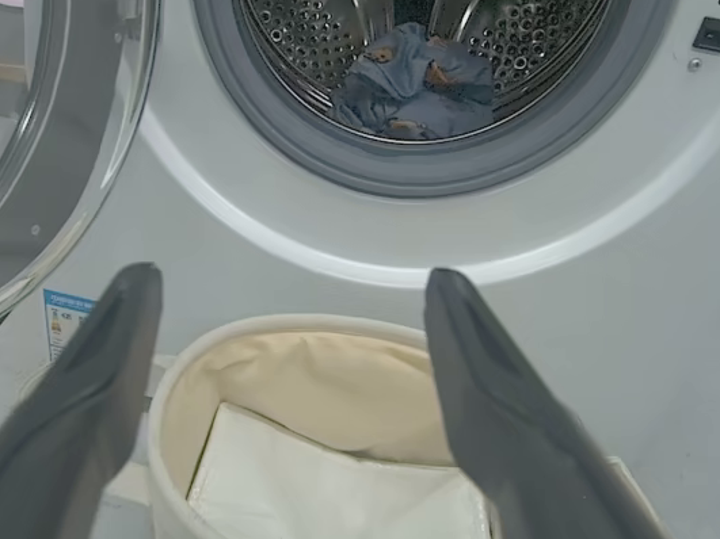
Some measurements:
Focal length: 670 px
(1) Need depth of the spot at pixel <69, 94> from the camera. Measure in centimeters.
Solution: roughly 37.1 centimeters
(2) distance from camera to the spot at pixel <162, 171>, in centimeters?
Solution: roughly 54.3 centimeters
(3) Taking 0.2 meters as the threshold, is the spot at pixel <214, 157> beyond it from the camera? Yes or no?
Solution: yes
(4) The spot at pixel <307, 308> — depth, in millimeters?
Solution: roughly 610 millimeters
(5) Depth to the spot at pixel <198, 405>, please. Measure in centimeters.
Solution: roughly 54.3 centimeters
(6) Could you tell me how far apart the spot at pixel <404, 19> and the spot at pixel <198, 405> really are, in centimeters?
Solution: roughly 53.1 centimeters
